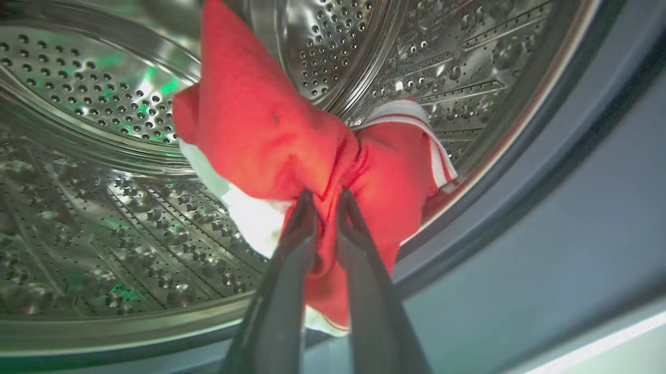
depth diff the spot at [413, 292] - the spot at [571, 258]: 5 cm
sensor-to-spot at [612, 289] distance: 10 cm
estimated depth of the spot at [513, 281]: 13 cm
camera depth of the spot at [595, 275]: 10 cm
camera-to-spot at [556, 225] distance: 12 cm
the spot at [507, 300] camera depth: 13 cm
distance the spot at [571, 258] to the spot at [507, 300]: 4 cm
